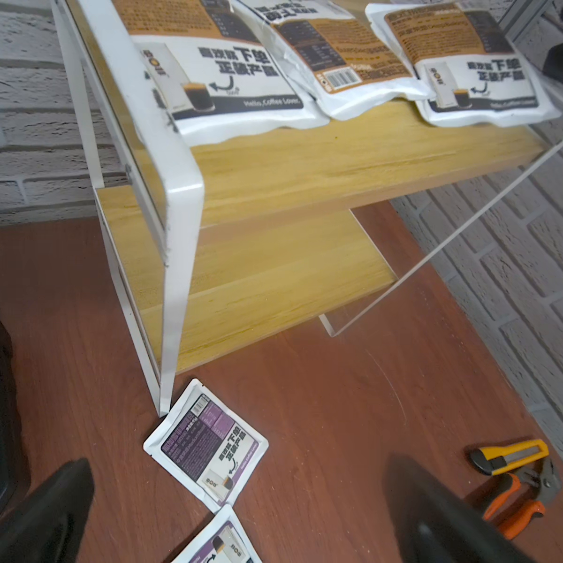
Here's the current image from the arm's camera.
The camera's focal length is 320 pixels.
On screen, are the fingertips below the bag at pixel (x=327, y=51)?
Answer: yes
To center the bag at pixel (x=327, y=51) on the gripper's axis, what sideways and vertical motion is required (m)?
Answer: right: 0.047 meters / up: 0.118 meters
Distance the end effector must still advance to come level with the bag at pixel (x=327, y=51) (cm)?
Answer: 14.6 centimeters
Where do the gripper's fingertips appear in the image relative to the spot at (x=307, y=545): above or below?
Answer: above
